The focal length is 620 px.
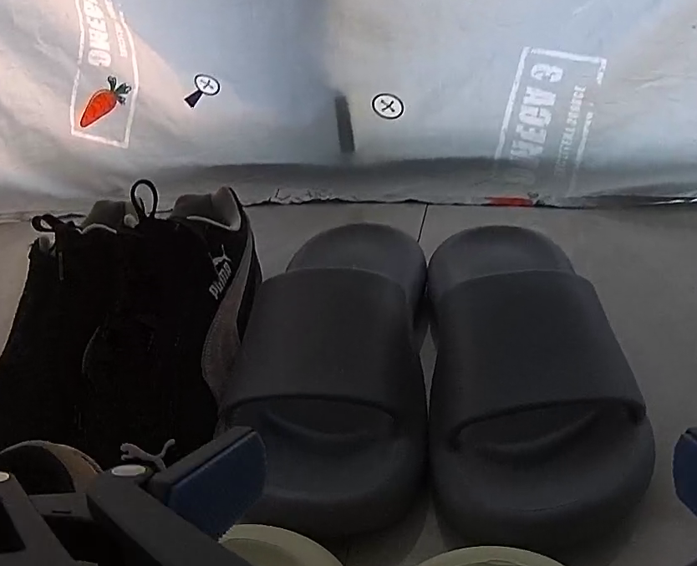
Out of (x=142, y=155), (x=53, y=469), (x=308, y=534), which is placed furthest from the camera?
(x=142, y=155)

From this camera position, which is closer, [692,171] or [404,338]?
[404,338]

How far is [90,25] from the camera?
1.968 feet

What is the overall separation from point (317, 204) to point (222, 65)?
0.561 feet

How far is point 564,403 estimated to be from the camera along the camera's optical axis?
0.271 metres

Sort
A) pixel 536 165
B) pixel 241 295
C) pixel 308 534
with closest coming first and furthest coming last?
pixel 308 534, pixel 241 295, pixel 536 165

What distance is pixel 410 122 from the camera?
1.919 feet

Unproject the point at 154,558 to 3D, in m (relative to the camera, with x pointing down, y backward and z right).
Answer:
(0.033, -0.070, -0.025)

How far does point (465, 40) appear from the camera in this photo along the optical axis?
524 mm

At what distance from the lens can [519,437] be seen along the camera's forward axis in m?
0.277

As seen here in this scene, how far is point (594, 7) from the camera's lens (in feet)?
1.573

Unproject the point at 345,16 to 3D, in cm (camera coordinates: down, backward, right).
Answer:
(-23.9, -53.3, -1.0)

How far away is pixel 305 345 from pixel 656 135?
399mm

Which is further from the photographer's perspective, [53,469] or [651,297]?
[651,297]

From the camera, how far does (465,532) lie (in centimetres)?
26.4

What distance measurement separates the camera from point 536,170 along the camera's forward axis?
57.1cm

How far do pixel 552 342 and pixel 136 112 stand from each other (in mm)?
530

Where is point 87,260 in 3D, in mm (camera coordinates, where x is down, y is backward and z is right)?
(-14, -386, -172)

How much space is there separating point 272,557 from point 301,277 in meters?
0.162

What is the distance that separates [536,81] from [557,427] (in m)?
0.369

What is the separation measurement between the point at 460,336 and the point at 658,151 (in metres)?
0.338

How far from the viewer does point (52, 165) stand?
687 mm

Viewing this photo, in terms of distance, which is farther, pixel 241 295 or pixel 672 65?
pixel 672 65
